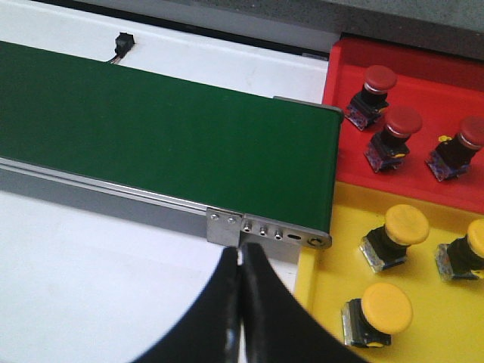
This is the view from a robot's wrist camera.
Measured from the gripper's fingertips, which is closer: the yellow tray at [446, 330] or the yellow button at [386, 304]?

yellow button

In reach or out of reach: with a 0.2 m straight-line reach from the fingertips, is the red-capped button at [380, 77] within reach? Write 1 for yes and 0 for no.

0

